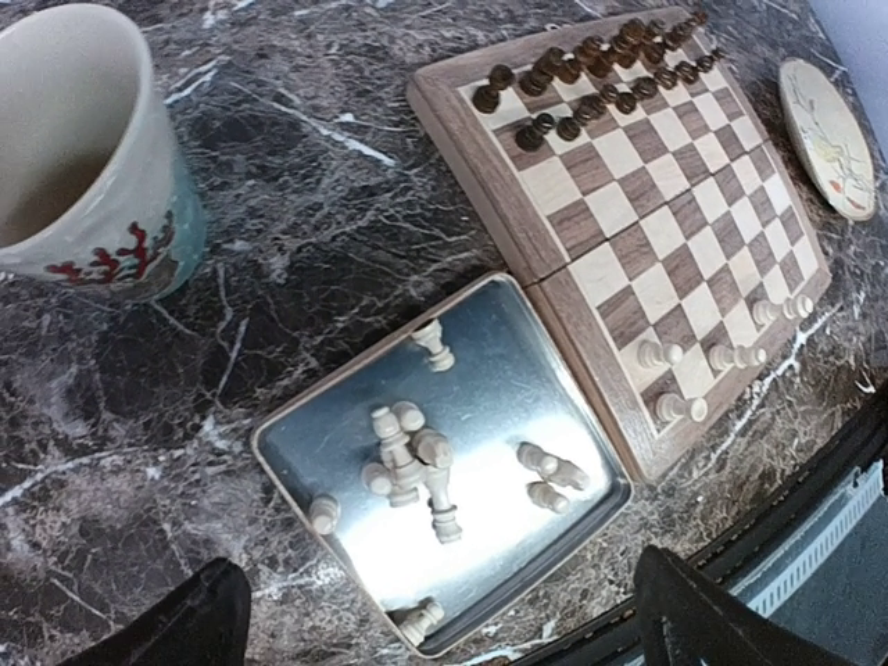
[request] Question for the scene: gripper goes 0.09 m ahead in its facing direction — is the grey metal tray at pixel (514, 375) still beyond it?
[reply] Yes.
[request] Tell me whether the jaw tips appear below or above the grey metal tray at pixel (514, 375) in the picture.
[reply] Below.
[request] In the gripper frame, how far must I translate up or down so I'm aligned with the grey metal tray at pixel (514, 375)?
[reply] Down 0.045 m.
